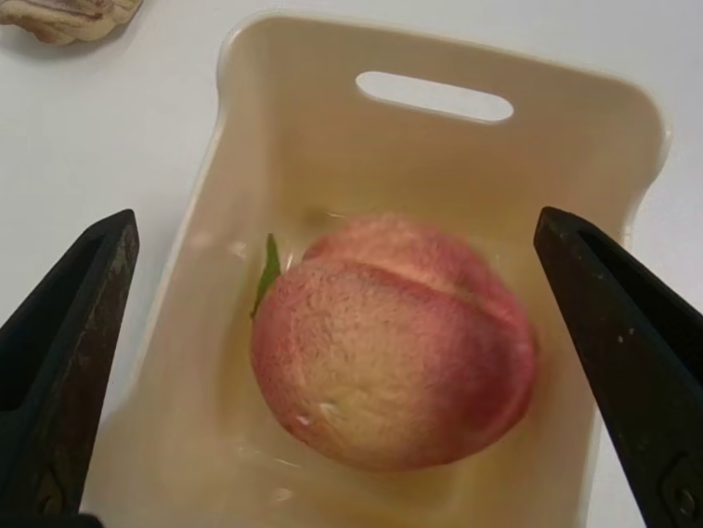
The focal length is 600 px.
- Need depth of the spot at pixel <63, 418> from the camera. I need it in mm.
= 79
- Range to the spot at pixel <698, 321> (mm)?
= 96
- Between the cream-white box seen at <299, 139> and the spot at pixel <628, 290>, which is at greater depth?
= cream-white box seen at <299, 139>
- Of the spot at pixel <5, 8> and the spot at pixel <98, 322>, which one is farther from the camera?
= spot at pixel <5, 8>
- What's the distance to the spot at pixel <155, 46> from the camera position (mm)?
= 278
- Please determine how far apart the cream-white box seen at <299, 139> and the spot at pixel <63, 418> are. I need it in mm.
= 129
